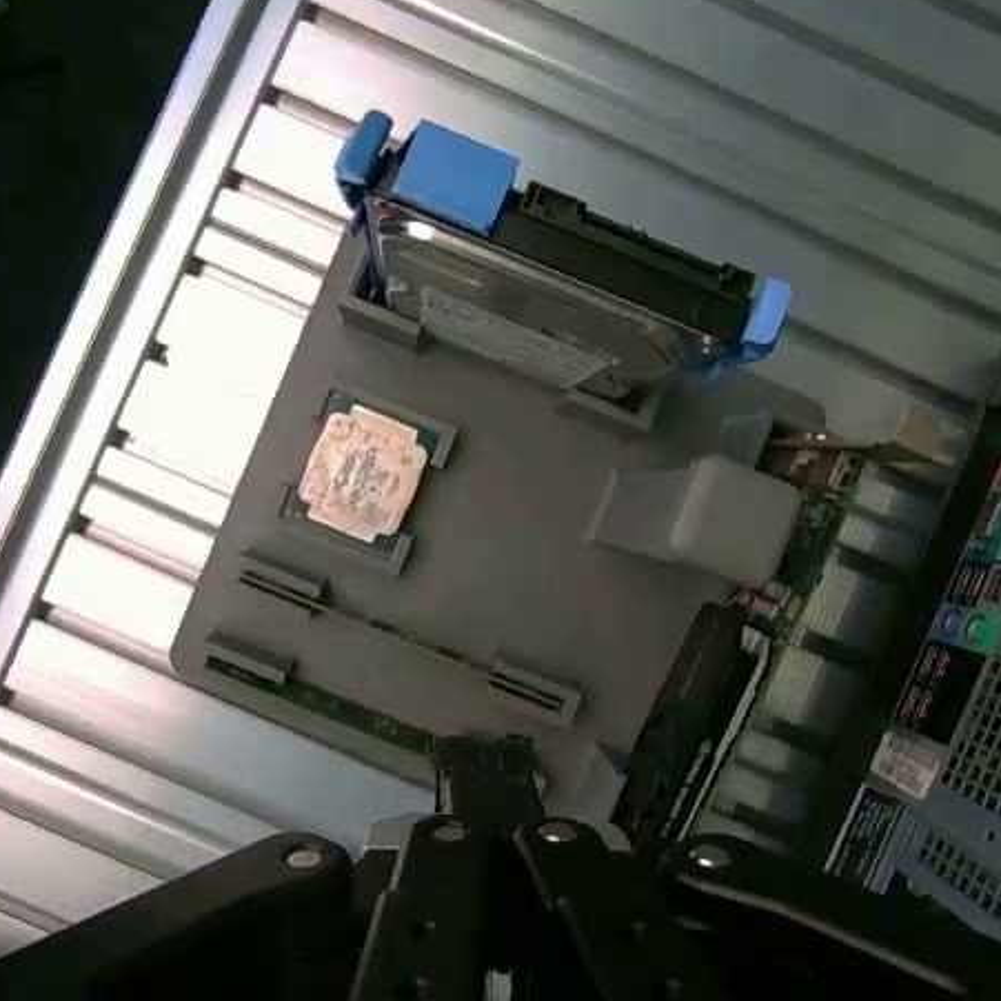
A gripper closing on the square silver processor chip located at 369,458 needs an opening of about 0.044 m.
